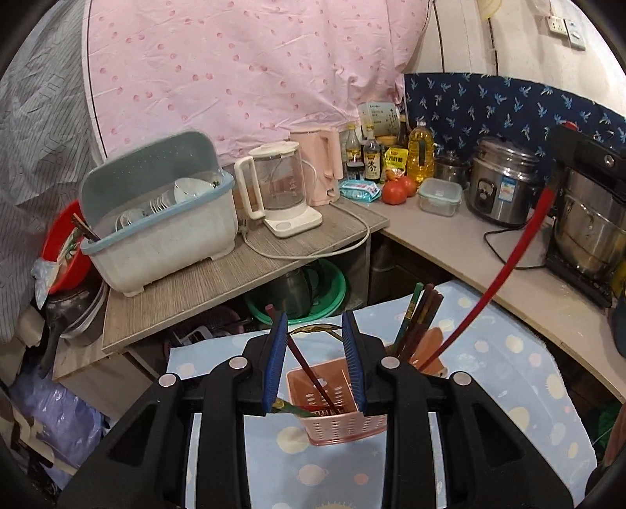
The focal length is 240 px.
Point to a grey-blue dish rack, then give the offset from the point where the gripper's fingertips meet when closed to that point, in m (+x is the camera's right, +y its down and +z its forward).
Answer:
[157, 231], offset (-0.324, -0.082, 0.292)

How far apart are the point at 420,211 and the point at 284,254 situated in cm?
47.0

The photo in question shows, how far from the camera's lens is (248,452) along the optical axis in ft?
0.833

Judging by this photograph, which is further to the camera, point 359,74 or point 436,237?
point 359,74

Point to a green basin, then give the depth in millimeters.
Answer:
(333,287), 807 millimeters

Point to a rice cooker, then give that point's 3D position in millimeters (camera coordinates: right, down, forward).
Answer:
[501,184], at (557, -206, 532)

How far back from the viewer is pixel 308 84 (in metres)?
0.706

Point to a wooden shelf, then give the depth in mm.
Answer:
(219, 282), 494 mm

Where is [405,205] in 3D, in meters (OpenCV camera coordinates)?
(0.311, -0.165, 0.767)

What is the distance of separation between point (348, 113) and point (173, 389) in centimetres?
107.1

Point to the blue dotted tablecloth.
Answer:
(509, 376)

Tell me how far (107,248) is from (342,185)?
0.782 metres

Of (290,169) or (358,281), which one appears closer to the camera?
(290,169)

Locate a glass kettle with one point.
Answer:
(282, 188)

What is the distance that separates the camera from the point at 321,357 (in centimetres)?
39.4

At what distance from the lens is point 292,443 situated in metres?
0.267

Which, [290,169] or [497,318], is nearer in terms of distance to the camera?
[497,318]

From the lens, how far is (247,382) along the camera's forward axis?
7.1 centimetres

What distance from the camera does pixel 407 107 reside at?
987 mm

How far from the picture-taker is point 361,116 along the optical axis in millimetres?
938

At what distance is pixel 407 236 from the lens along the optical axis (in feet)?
2.032

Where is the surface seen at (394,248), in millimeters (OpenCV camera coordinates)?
(283, -19, 811)

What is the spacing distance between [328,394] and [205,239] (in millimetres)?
414
